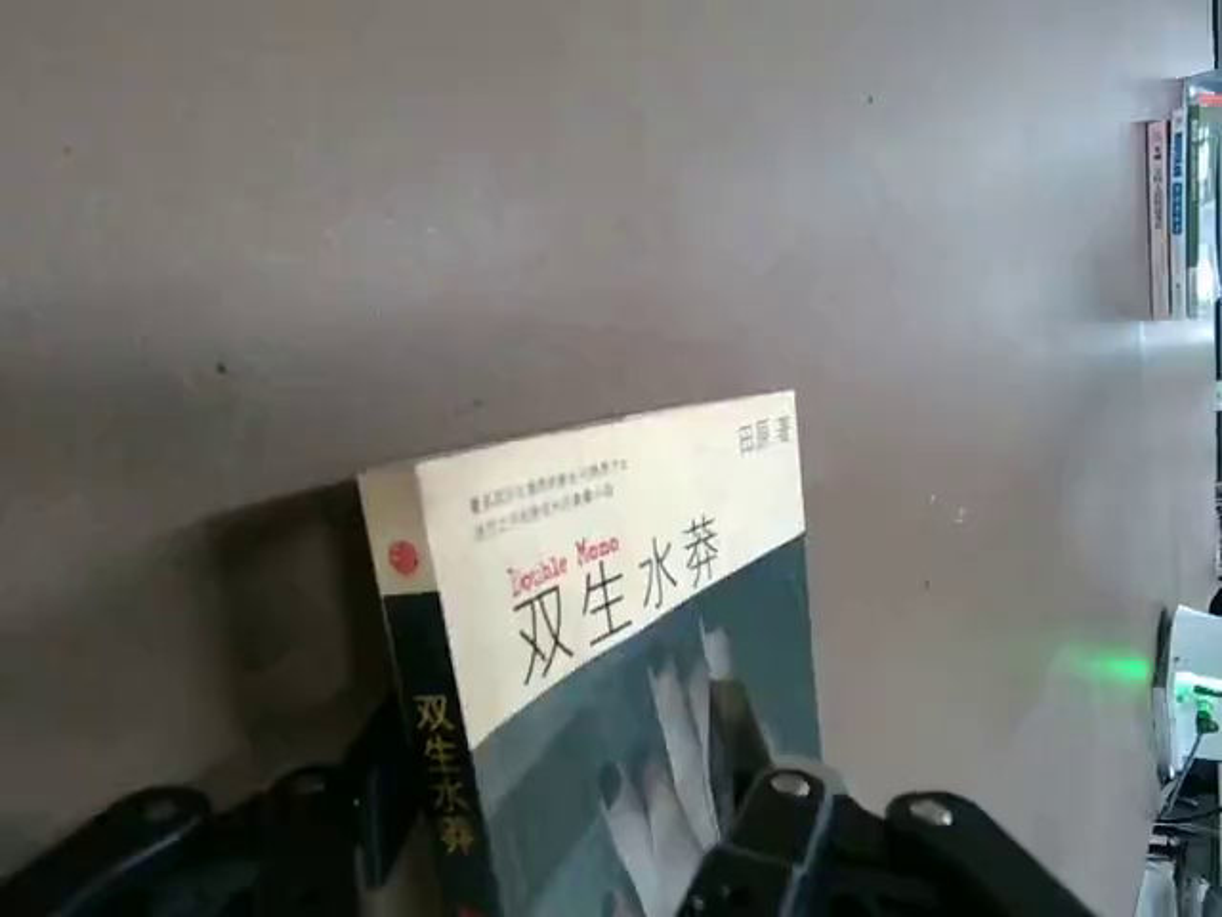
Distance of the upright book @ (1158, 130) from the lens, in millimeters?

roughly 837mm

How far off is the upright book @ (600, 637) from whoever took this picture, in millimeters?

roughly 164mm

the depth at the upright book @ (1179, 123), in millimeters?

roughly 826mm

